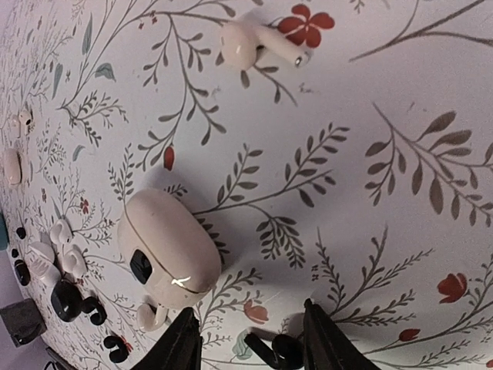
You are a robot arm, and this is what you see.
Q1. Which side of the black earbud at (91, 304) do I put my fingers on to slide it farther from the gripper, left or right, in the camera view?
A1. Right

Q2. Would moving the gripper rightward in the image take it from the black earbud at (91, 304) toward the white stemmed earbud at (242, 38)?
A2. Yes

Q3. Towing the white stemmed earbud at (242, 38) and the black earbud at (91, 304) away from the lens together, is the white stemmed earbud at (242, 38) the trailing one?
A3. Yes

